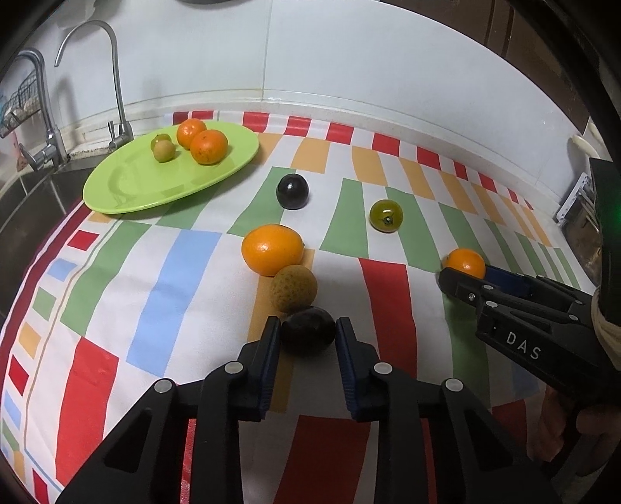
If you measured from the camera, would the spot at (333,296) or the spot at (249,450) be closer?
The spot at (249,450).
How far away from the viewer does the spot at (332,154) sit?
11.2 inches.
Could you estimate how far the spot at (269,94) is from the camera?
12.0 inches.
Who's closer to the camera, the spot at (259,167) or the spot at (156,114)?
The spot at (259,167).
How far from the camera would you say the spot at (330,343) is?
4.5 inches.
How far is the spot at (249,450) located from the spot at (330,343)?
2.7 inches.
